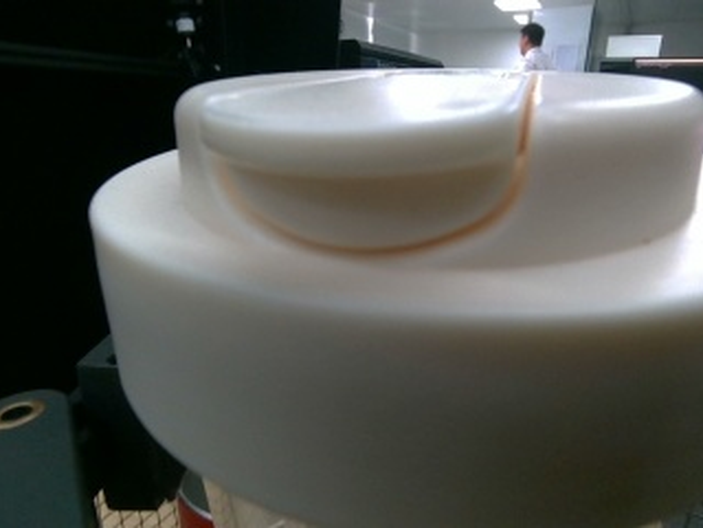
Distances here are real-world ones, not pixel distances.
Prompt: Checking: how far is point <117, 394> from point <693, 64>?
Response: 1.97 m

Prompt: Any idea how far point <150, 34> is from point <130, 141>?
Response: 0.28 m

Prompt: Relative to point <117, 394>, how far back does point <453, 34> sit?
Response: 3.15 m

Prompt: Please tell me the depth of point <150, 34> as seen from the camera.
Response: 1.22 m

